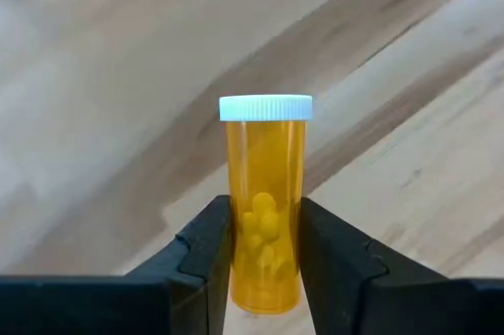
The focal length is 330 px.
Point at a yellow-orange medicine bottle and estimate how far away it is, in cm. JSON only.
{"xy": [264, 118], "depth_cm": 8.5}
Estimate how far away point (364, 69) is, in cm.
19.9
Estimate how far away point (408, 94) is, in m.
0.202
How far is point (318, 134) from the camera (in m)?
0.197
